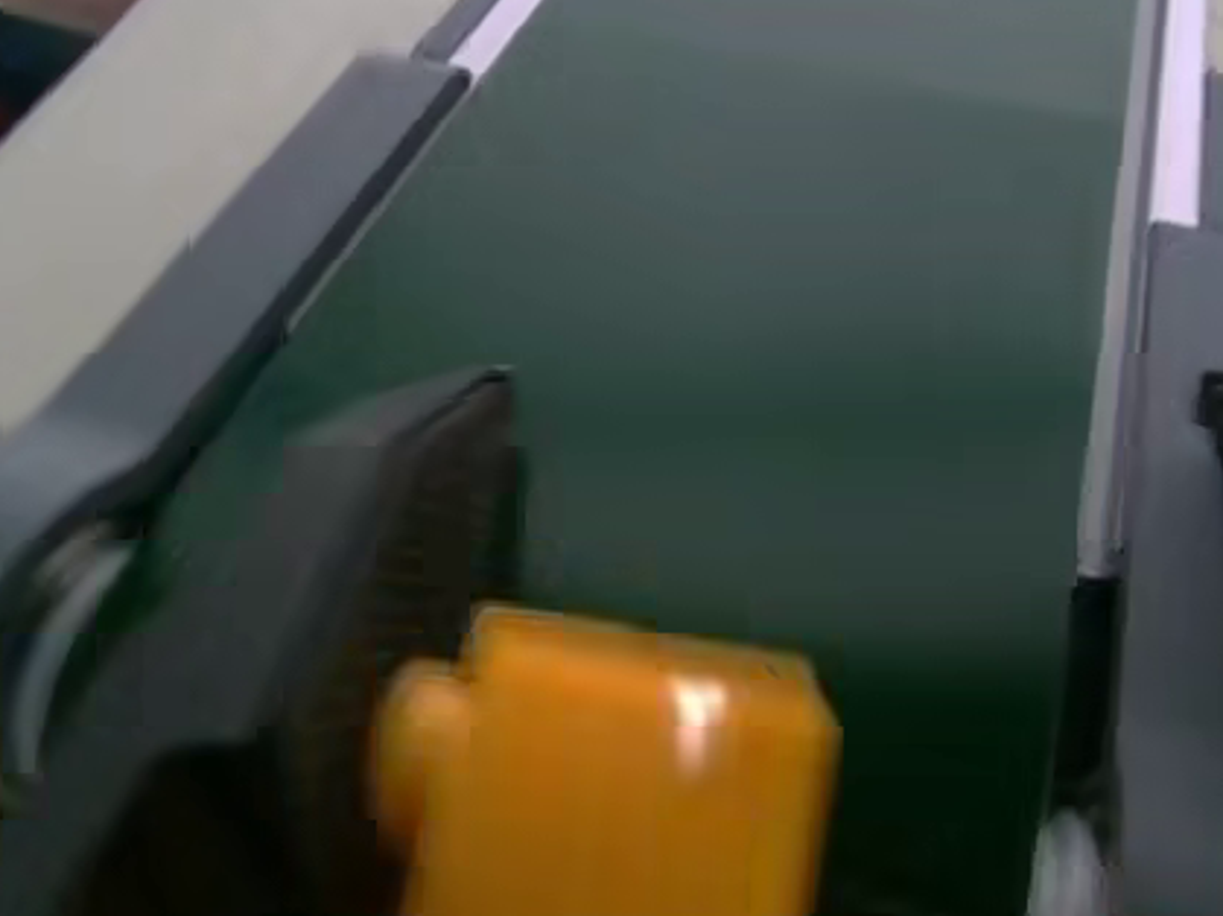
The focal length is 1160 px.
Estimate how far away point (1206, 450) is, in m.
0.10
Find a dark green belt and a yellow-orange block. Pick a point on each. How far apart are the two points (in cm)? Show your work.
Dark green belt: pixel (839, 191), depth: about 13.2 cm
Yellow-orange block: pixel (593, 789), depth: about 6.5 cm
Gap across the image: about 4.5 cm
Depth gap = 13.2 - 6.5 = 6.7 cm
Distance = sqrt(gap across the image^2 + depth gap^2) = sqrt(4.5^2 + 6.7^2) = 8.1 cm
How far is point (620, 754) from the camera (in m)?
0.07
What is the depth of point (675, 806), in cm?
6.5
